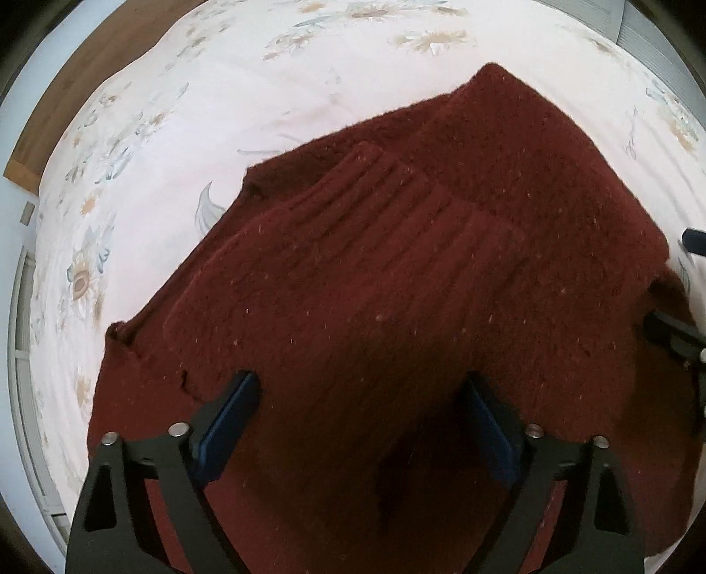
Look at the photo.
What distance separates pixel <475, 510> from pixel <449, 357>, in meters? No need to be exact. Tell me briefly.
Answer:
Pixel <449, 357> lies at a distance from pixel <475, 510> of about 0.07 m.
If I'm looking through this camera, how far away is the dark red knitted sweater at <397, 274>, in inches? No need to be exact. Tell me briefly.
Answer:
The distance between the lens and the dark red knitted sweater at <397, 274> is 4 in.
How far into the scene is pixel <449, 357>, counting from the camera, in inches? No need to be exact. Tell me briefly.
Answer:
The range from the camera to pixel <449, 357> is 4 in.
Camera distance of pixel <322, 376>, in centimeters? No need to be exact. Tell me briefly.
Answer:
Looking through the camera, pixel <322, 376> is about 10 cm away.
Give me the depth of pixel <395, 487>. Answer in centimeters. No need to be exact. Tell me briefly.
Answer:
Pixel <395, 487> sits 9 cm from the camera.
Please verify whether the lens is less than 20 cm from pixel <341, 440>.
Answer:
Yes
